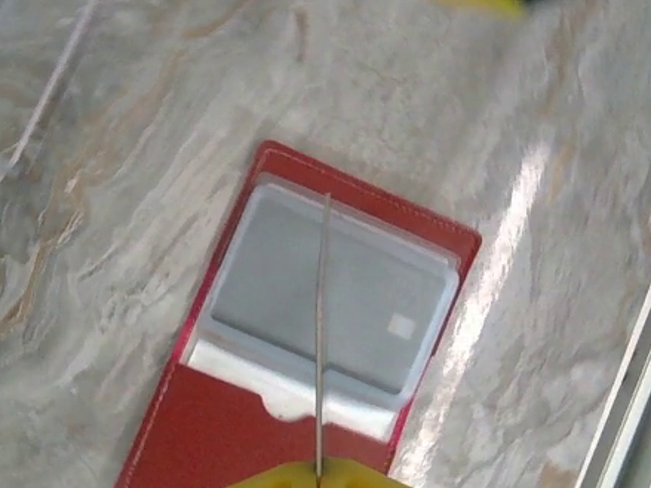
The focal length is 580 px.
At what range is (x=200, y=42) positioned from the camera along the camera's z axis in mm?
248

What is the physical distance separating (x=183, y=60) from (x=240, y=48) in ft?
0.082

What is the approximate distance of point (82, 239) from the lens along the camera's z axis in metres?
0.236

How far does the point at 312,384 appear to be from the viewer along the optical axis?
0.791 feet

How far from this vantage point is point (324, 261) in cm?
24.0

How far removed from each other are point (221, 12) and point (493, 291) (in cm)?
17.0

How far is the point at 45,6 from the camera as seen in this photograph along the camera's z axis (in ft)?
0.781

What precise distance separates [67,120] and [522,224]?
7.96 inches

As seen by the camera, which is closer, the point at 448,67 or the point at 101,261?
the point at 101,261

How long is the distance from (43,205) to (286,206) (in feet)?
0.325

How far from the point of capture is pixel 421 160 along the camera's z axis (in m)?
0.262

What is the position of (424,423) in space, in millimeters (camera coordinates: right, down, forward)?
(44, 80, 256)

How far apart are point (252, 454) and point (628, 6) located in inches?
10.51

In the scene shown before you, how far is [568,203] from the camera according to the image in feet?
0.895

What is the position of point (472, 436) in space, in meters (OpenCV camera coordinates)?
(0.066, 0.087, 0.260)

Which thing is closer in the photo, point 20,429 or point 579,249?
point 20,429

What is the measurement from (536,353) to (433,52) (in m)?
0.144

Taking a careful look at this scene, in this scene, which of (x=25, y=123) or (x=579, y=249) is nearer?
(x=25, y=123)

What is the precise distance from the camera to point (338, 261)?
241mm

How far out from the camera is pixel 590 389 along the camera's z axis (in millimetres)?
270

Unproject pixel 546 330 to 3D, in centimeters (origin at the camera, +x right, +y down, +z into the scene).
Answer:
(10.1, 4.0, 26.8)
